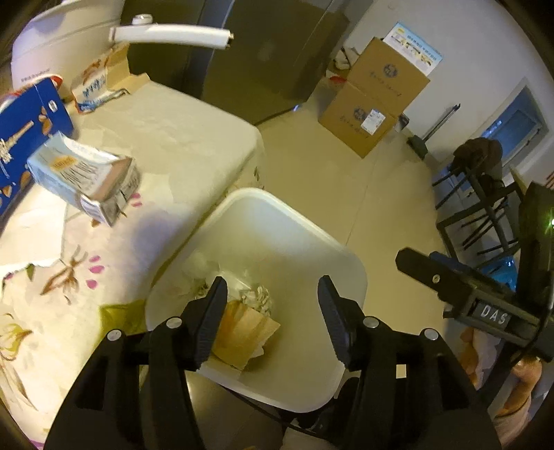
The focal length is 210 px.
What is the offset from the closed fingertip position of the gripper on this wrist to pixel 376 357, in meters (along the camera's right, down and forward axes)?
(0.034, 0.007, -0.076)

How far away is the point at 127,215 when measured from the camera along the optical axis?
0.145m

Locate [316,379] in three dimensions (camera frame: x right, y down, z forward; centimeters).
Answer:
(5.4, 18.6, 21.2)

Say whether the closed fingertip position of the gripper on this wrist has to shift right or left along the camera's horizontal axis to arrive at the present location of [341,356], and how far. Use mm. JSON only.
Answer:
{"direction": "right", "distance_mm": 27}

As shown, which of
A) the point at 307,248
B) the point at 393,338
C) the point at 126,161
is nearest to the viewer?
the point at 393,338

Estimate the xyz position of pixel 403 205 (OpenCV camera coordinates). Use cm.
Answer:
(72.9, -13.4, 102.1)

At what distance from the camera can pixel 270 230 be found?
31.5 centimetres

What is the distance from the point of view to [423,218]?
1.087m

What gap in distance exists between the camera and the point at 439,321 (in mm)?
725

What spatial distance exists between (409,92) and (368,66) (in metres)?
0.226

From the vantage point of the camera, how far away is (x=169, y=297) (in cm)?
19.3

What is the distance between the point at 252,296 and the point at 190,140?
0.337 metres

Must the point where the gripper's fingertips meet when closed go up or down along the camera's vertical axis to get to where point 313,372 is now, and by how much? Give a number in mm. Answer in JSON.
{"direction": "down", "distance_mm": 154}

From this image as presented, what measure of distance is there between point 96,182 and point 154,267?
0.263 ft

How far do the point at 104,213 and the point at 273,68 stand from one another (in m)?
0.615

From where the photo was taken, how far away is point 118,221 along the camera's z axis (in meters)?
0.140

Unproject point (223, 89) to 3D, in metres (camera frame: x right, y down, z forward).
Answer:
(-0.115, -0.327, 0.414)

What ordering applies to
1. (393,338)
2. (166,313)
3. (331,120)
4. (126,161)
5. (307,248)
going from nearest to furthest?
(393,338) < (126,161) < (166,313) < (307,248) < (331,120)

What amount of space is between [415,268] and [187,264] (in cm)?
21.0

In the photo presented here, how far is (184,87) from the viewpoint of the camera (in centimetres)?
36.9

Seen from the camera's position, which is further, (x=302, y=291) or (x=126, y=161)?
(x=302, y=291)

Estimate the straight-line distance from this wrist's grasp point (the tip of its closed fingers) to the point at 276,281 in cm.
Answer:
29.0

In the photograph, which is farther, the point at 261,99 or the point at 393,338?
the point at 261,99

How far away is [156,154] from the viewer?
0.607 ft

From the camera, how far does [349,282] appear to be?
0.967 ft

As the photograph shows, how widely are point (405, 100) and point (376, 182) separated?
1.525ft
